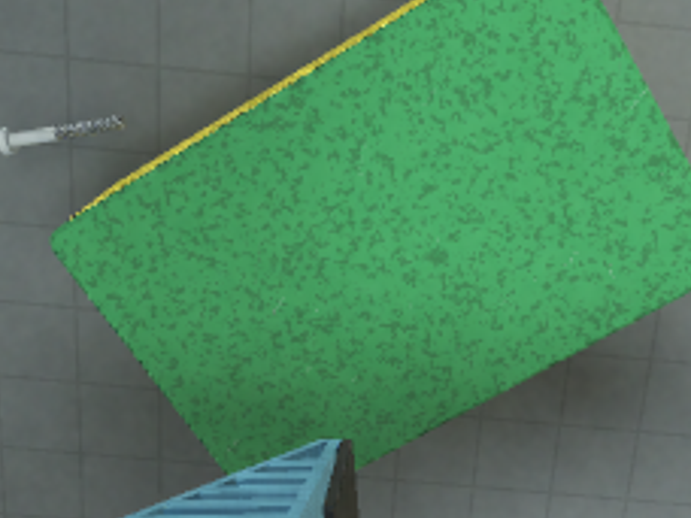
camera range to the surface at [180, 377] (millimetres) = 196
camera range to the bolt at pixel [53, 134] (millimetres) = 215
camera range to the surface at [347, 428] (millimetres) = 196
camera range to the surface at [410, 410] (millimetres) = 193
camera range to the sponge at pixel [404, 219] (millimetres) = 180
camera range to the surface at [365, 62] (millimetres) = 172
